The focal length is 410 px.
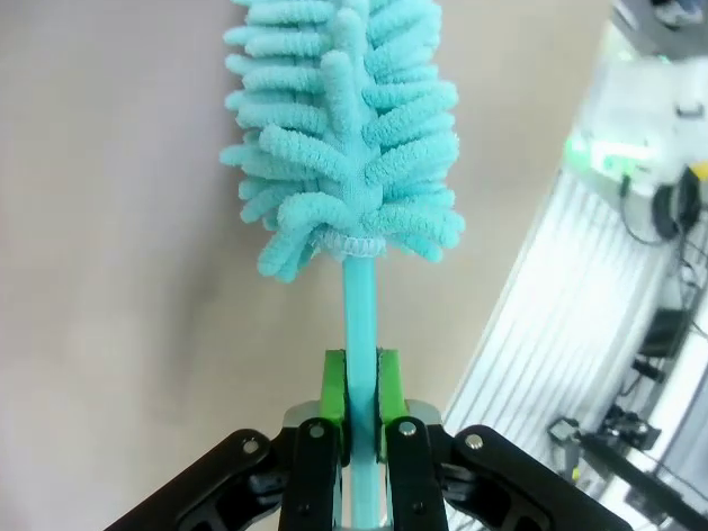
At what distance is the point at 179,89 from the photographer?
0.625 feet

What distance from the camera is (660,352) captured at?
1.848ft

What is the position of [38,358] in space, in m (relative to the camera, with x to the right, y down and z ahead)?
(-0.194, 0.056, 0.194)

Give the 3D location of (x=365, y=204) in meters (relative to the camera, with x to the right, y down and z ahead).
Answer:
(0.004, -0.019, 0.128)

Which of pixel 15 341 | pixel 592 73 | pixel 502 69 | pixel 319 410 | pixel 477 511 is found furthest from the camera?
pixel 592 73

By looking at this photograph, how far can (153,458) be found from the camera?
0.232m

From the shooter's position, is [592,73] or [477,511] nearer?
[477,511]

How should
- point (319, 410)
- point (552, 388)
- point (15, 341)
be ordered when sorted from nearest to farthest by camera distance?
point (319, 410) → point (15, 341) → point (552, 388)

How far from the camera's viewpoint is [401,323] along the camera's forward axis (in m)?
0.267

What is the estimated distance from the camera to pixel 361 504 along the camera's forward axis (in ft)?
0.418

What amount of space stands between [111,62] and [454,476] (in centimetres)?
24.1

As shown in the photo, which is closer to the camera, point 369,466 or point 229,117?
point 369,466

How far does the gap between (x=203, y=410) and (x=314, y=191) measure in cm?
17.7

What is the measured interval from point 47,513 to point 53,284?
19.7cm

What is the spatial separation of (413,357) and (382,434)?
0.163m

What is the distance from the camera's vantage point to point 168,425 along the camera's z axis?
0.758 ft

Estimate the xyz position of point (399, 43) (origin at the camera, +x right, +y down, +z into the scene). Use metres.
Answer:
(0.016, -0.078, 0.129)

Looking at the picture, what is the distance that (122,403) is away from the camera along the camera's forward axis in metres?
0.218

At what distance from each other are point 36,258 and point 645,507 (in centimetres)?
92.0

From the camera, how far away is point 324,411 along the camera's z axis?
12.0 centimetres

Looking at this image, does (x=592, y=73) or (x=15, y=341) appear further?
(x=592, y=73)

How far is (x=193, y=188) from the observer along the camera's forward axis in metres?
0.206

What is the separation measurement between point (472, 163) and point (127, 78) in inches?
8.47
